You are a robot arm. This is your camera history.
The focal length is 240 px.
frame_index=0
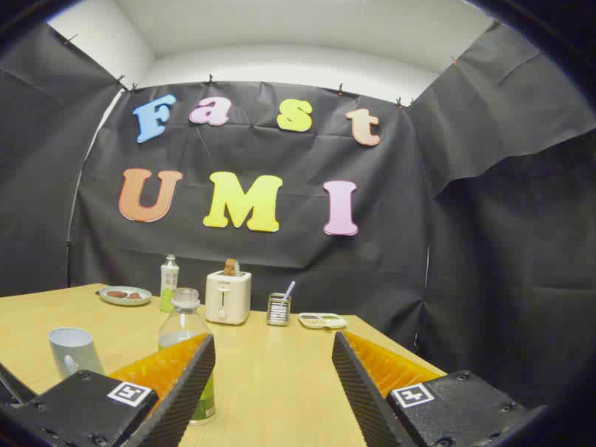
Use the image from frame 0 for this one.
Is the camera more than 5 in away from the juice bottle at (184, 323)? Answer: Yes.
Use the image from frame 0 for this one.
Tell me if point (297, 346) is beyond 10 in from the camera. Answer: Yes.
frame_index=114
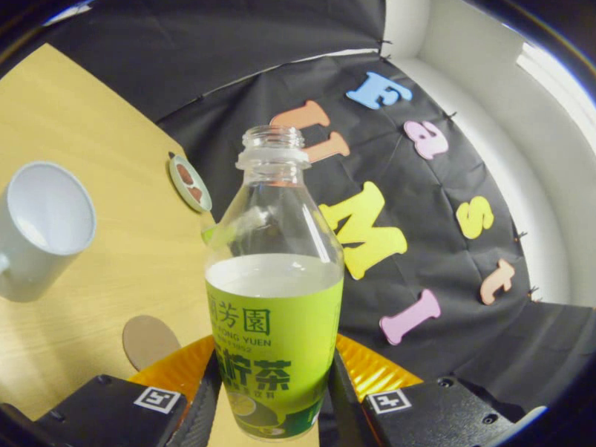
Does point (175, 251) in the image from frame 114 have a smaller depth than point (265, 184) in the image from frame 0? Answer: Yes.
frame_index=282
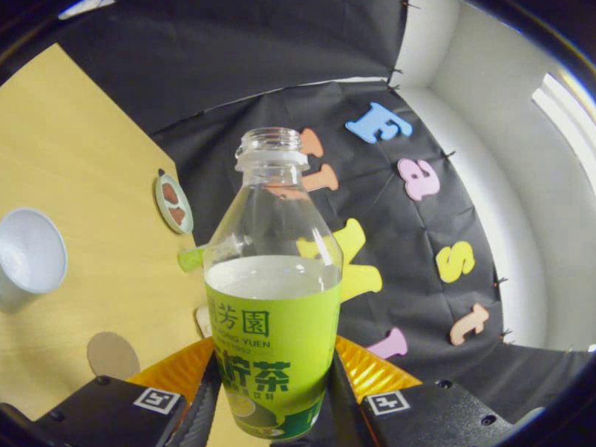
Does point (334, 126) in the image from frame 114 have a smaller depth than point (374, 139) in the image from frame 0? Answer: Yes.
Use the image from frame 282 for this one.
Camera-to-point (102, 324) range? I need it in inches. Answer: 9.0
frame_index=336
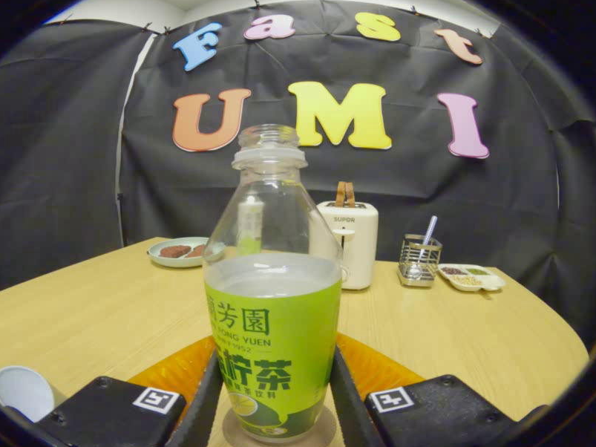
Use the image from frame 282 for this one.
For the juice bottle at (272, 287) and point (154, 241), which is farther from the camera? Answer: point (154, 241)
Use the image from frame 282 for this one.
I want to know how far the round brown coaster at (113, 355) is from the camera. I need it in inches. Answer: 8.3
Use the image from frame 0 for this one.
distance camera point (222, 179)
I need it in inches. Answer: 41.5
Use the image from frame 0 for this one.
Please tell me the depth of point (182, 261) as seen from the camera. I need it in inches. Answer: 36.8
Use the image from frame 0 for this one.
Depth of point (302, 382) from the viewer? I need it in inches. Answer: 13.3
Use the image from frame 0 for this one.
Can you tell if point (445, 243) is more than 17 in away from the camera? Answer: Yes.
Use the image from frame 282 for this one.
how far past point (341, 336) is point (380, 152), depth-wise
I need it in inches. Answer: 9.0
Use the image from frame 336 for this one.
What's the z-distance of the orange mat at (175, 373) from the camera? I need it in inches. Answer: 3.0
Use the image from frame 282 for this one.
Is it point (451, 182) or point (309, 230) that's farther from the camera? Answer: point (451, 182)
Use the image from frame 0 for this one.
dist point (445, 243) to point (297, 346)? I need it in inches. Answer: 30.7
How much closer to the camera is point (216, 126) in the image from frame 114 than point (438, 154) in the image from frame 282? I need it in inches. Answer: 8.3
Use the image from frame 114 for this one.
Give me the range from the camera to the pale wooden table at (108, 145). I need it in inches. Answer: 14.1
